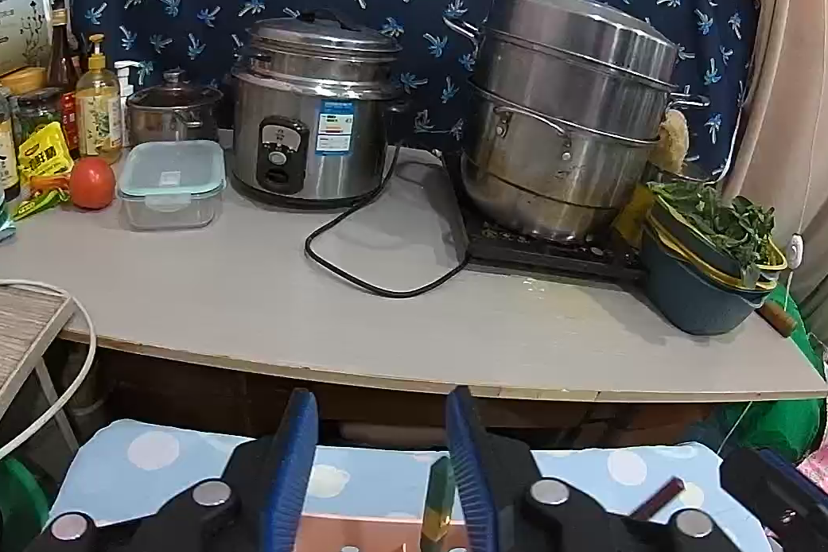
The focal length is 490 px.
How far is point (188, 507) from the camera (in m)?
0.071
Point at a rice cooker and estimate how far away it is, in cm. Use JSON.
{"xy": [312, 114], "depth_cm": 61.8}
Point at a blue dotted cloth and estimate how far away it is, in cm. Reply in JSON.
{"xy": [157, 456], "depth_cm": 37.7}
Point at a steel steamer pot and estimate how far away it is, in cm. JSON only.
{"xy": [570, 114], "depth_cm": 53.6}
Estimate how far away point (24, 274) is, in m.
0.483
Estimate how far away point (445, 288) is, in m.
0.597
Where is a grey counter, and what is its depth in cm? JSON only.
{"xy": [379, 329], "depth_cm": 51.2}
